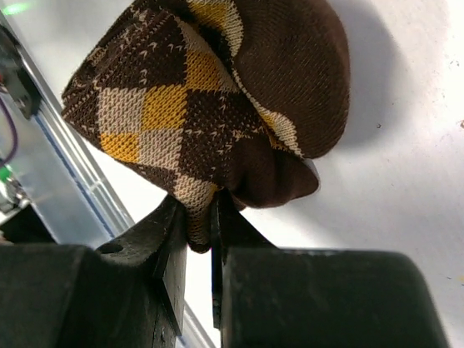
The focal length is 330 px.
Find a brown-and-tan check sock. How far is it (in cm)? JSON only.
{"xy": [213, 86], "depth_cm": 10.2}
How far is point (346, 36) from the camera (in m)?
0.093
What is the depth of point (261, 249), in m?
0.034
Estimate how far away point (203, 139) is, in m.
0.104
